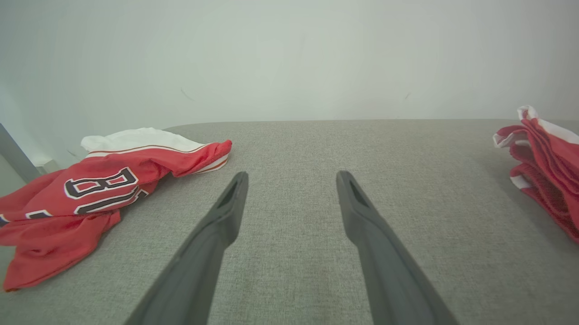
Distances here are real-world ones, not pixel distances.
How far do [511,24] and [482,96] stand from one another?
6.44 inches

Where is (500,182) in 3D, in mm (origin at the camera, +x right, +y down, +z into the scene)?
(244, 13, 242)

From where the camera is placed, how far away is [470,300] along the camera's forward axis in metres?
0.153

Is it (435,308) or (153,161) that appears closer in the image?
(435,308)

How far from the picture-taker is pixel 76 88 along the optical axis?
1.859ft

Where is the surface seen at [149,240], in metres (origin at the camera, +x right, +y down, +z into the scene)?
(-0.134, 0.067, 0.207)

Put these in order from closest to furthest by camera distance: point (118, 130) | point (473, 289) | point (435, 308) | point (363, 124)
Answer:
point (435, 308) < point (473, 289) < point (363, 124) < point (118, 130)

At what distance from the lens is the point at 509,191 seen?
0.231 meters

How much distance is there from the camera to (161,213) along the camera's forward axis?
23.3 centimetres

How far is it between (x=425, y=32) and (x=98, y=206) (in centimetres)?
66.3

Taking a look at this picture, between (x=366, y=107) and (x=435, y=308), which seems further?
(x=366, y=107)

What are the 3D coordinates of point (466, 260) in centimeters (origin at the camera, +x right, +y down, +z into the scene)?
(14.7, 7.4, 17.6)

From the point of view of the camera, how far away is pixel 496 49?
0.487m

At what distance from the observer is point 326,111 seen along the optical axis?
584mm

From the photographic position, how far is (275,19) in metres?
0.477

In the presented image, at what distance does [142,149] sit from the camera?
0.261 metres

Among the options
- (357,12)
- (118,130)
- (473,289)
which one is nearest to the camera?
(473,289)

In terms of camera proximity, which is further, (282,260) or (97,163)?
(97,163)

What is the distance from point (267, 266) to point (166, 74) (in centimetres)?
56.8

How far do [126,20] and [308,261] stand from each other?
2.136ft

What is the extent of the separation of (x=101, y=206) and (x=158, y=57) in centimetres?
46.2

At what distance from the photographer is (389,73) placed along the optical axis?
0.528m

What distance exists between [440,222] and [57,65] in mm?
883
